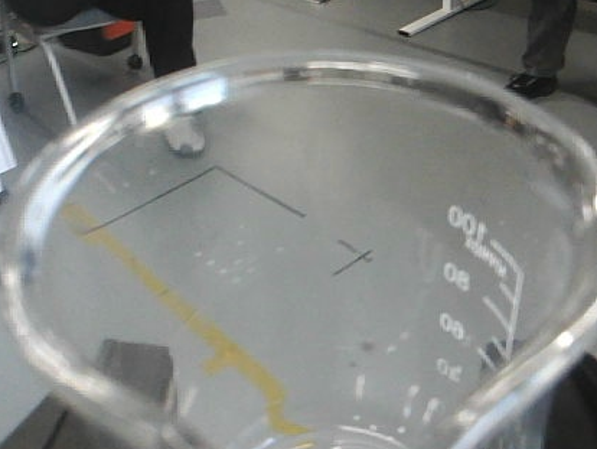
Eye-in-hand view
Judging by eye, pixel [519, 322] is 10.5 cm from the camera.
From the camera's viewpoint, the farther of pixel [365, 387] and pixel [104, 5] is pixel [104, 5].
From where the picture was taken, pixel [25, 5] is about 203.4 cm away.
In this photo, of pixel [538, 442] and pixel [463, 368], the more distant one is pixel [463, 368].
The camera is separated from pixel [140, 18] by 219.3 cm.
The real-world distance between pixel [140, 18] and pixel [25, 5] is approximately 32.6 cm.
The real-world distance between pixel [104, 5] and pixel [463, 368] is approximately 228.2 cm.
